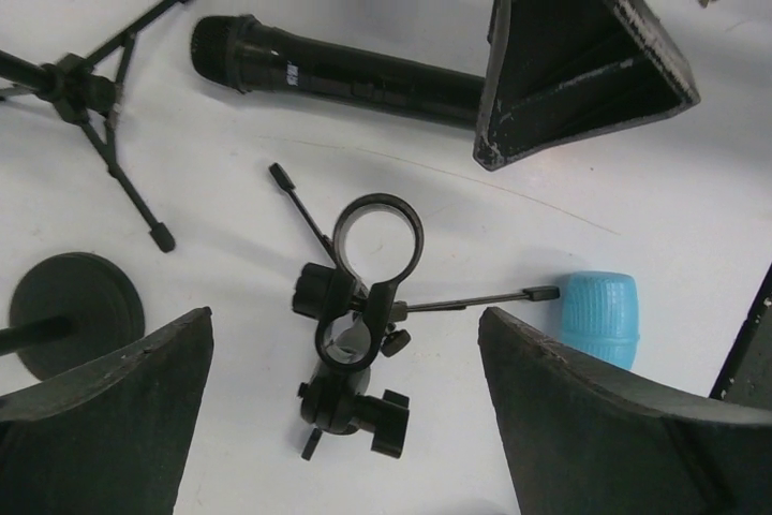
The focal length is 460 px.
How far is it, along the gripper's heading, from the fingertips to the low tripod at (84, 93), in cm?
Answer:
18.3 cm.
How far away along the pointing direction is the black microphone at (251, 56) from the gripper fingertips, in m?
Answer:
0.205 m.
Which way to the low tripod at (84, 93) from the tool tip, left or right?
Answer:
Left.
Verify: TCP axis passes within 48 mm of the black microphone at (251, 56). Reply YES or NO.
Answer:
NO.
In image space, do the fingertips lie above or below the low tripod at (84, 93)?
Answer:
Below.
